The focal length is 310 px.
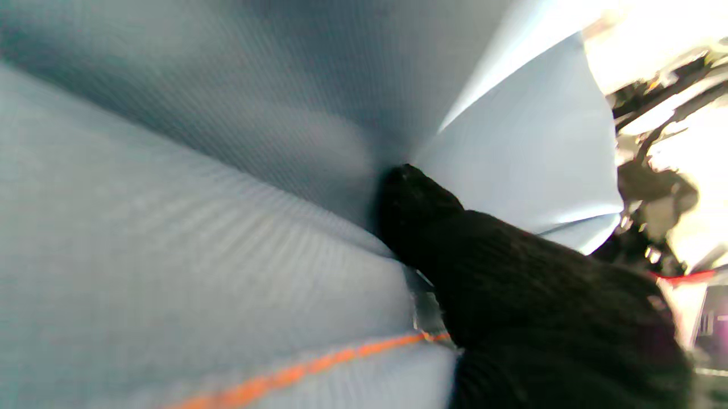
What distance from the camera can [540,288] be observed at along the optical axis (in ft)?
0.19

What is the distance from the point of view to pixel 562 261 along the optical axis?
6.0 centimetres

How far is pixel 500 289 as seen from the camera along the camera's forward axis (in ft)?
0.20

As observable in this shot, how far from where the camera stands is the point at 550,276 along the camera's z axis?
5.8 cm

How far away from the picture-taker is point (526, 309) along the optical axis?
0.188 ft
